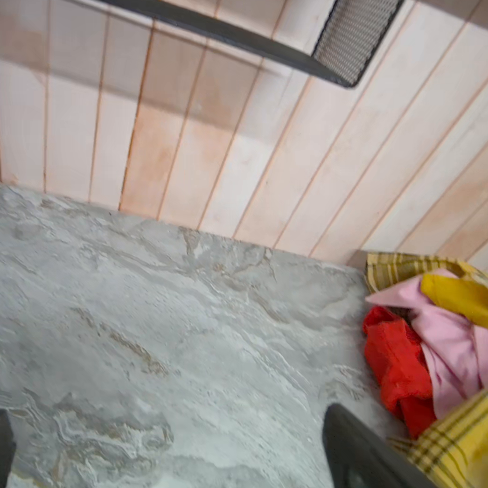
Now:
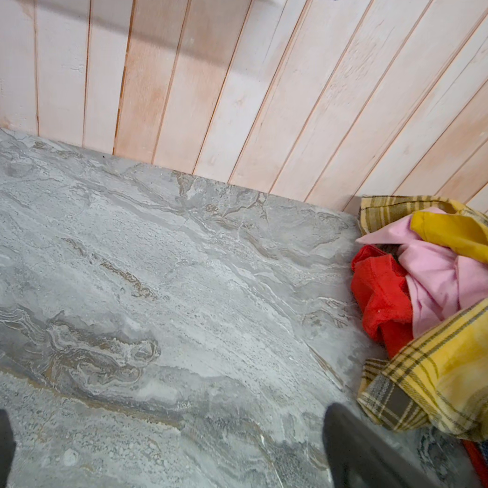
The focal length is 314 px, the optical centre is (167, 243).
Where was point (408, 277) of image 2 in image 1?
[424, 346]
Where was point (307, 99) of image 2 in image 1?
[312, 160]
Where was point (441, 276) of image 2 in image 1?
[458, 347]
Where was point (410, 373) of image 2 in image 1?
[438, 463]
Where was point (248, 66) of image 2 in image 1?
[255, 130]
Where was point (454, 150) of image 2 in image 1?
[457, 208]
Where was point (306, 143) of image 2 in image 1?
[311, 200]
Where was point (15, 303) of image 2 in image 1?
[20, 385]
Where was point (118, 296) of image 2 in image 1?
[127, 372]
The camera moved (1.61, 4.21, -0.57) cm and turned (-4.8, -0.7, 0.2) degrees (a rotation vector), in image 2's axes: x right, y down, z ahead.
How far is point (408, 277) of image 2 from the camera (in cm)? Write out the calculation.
In image 1: (424, 346)
Lens distortion: small, but non-square pixels can throw off triangulation
Depth by eye ≈ 37.0 cm
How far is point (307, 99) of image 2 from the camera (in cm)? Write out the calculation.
In image 1: (312, 160)
Lens distortion: small, but non-square pixels can throw off triangulation
Depth by eye ≈ 45.2 cm
